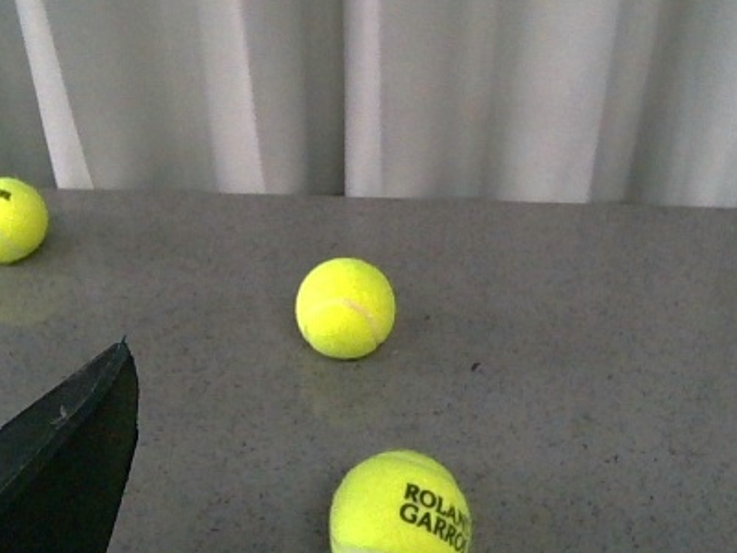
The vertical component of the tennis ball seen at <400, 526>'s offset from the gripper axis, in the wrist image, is 21.6cm down.
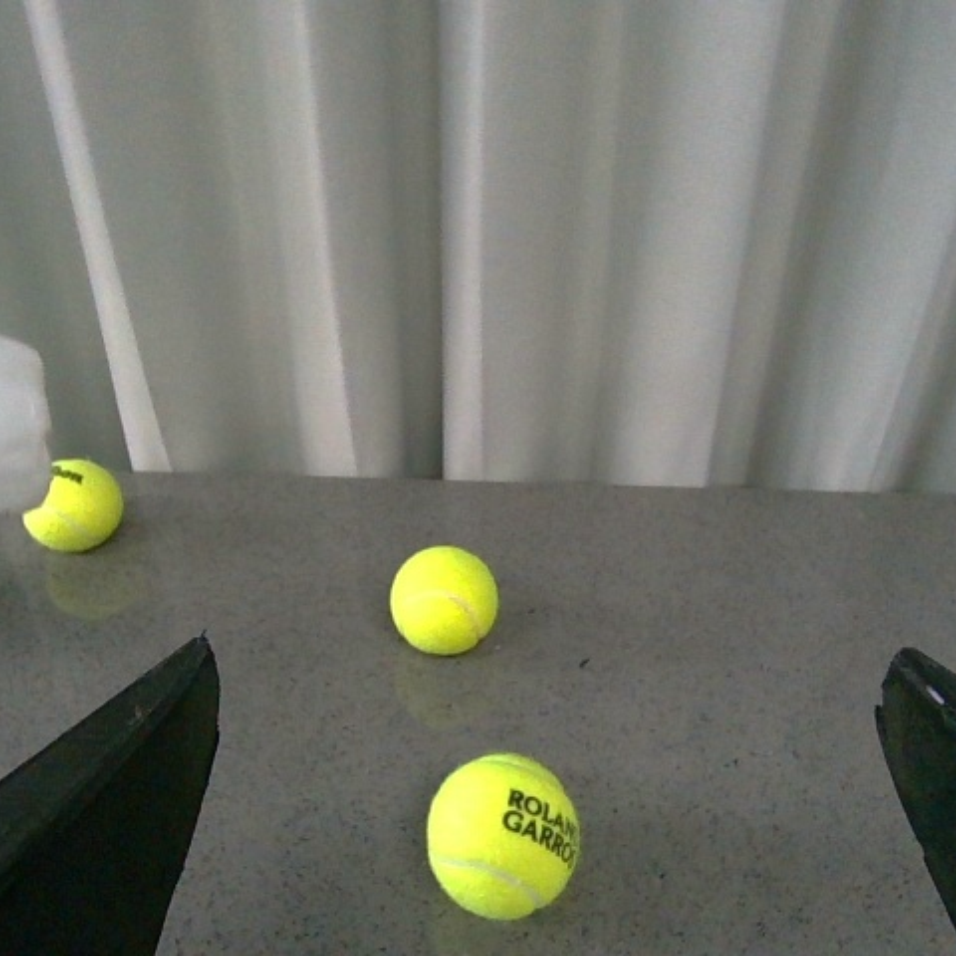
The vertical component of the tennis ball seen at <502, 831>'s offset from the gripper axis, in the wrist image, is 21.5cm down.
